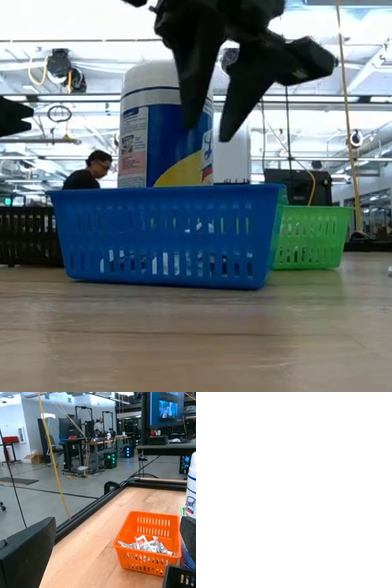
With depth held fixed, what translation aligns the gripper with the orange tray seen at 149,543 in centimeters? right: 8.8 / down: 16.8
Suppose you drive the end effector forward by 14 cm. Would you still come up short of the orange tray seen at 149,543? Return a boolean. True
